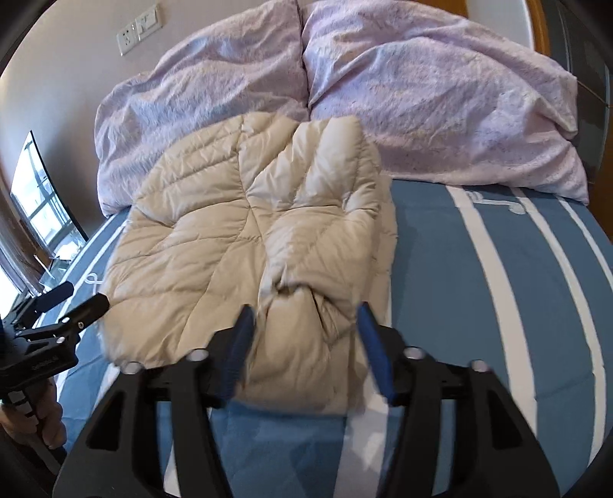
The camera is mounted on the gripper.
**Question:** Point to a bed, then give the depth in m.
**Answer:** column 440, row 274, 0.20 m

